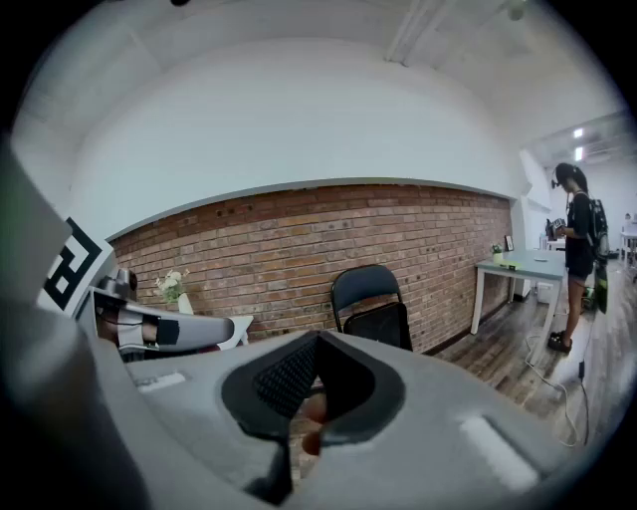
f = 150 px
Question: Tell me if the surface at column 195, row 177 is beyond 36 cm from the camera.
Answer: Yes.

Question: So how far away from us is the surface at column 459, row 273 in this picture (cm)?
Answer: About 101.7 cm.

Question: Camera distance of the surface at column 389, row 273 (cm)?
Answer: About 87.2 cm.

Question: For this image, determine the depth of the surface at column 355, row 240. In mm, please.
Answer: About 878 mm.

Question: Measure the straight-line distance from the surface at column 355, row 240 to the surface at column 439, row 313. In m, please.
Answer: About 0.950 m.

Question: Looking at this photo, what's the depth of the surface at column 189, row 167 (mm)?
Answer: About 595 mm.

